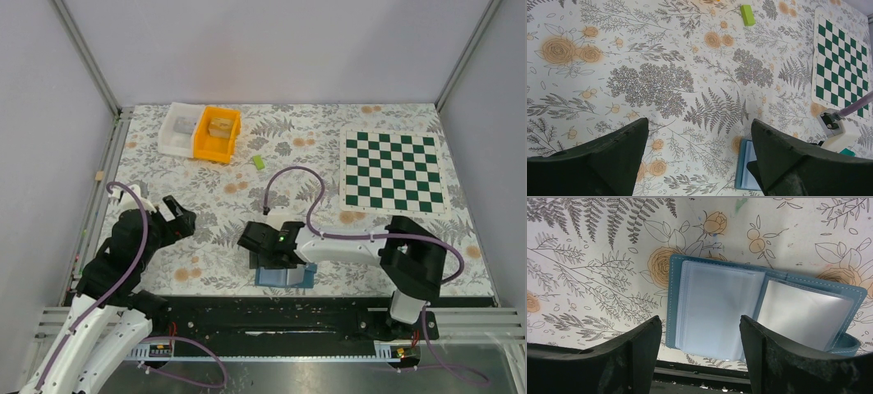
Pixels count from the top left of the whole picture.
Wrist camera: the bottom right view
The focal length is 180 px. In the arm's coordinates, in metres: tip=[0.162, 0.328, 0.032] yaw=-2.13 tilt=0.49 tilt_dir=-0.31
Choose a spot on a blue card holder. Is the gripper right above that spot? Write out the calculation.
Blue card holder: at (672, 299)
Spot straight below the gripper: (703, 311)
Error right in the image ≈ -0.029 m
Error up in the image ≈ 0.008 m
Image right, in the arm's axes = (cos(yaw), sin(yaw)) = (cos(-2.13), sin(-2.13)) = (-0.531, -0.848)
Image up, in the arm's axes = (-sin(yaw), cos(yaw)) = (0.848, -0.531)
Move = error right * image right + error up * image up = -0.029 * (-0.531, -0.848) + 0.008 * (0.848, -0.531) = (0.022, 0.020) m
Goal = tip + move = (0.162, 0.328) + (0.022, 0.020) = (0.184, 0.348) m
Distance to move = sqrt(0.022^2 + 0.020^2) = 0.030 m
Lined up (within 0.02 m)? 0.030 >= 0.02, so no
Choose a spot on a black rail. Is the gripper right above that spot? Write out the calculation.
Black rail: at (702, 377)
Spot straight below the gripper: (703, 311)
Error right in the image ≈ -0.003 m
Error up in the image ≈ -0.102 m
Image right, in the arm's axes = (cos(yaw), sin(yaw)) = (cos(-2.13), sin(-2.13)) = (-0.531, -0.848)
Image up, in the arm's axes = (-sin(yaw), cos(yaw)) = (0.848, -0.531)
Move = error right * image right + error up * image up = -0.003 * (-0.531, -0.848) + (-0.102) * (0.848, -0.531) = (-0.085, 0.057) m
Goal = tip + move = (0.162, 0.328) + (-0.085, 0.057) = (0.077, 0.385) m
Distance to move = sqrt((-0.085)^2 + 0.057^2) = 0.102 m
Lined up (within 0.02 m)? 0.102 >= 0.02, so no
